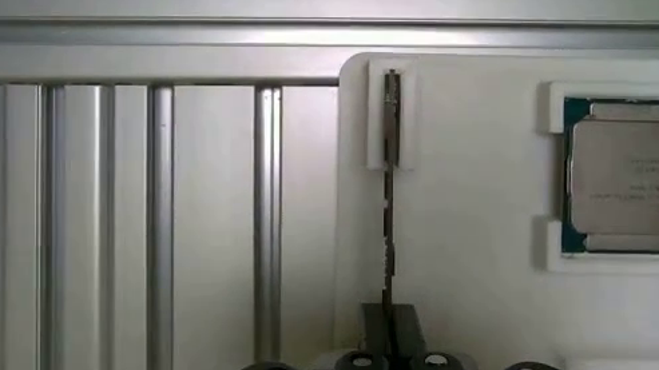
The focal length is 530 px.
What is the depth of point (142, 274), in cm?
19.3
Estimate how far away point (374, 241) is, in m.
0.185
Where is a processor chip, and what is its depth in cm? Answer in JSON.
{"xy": [631, 191], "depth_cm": 17.1}
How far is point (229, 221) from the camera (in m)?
0.194
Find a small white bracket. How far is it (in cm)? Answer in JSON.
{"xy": [378, 67], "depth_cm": 16.3}
